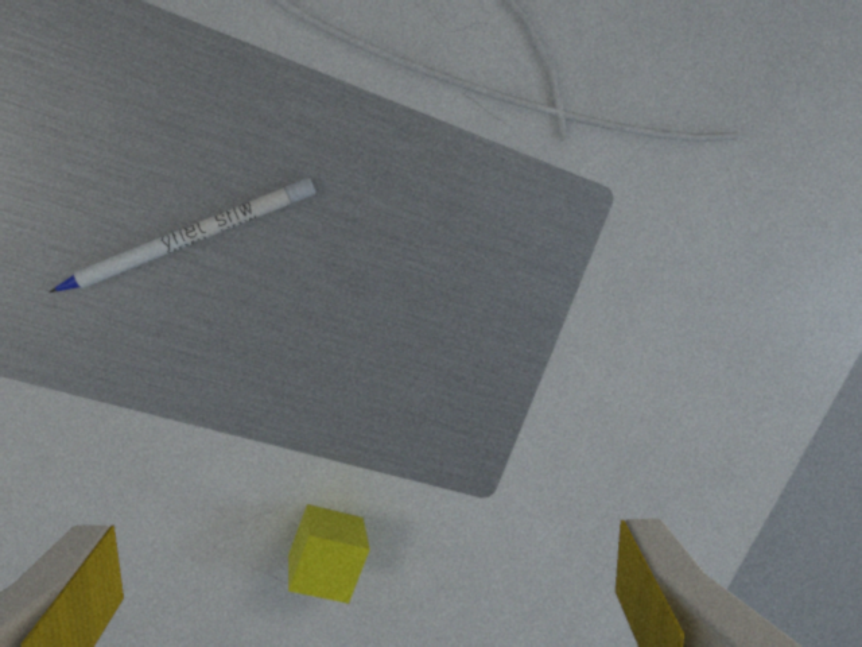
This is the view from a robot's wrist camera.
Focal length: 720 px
What's the move from fingertips to the pen, per gripper axis? Round it. 4 in left, 1 in up, 10 in forward
sideways + vertical offset from gripper axis to point x=609, y=37
Round it. 5 in right, 5 in up
How far must the jaws travel forward to reach the level of the block? Round it. 9 in
Tell me the sideways offset of point x=63, y=477 relative to the end effector. Round it. 7 in left
